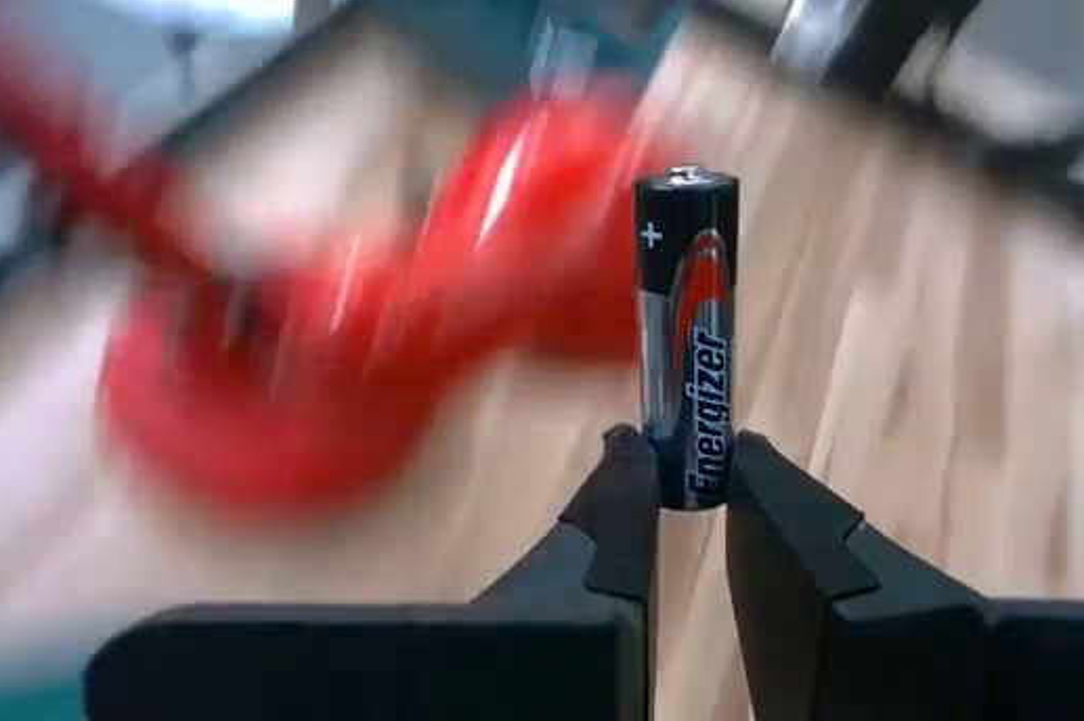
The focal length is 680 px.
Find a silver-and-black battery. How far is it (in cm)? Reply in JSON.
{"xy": [688, 195], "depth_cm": 9.2}
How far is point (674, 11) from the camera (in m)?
0.613
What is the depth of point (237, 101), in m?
0.424
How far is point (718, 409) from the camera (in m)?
0.100
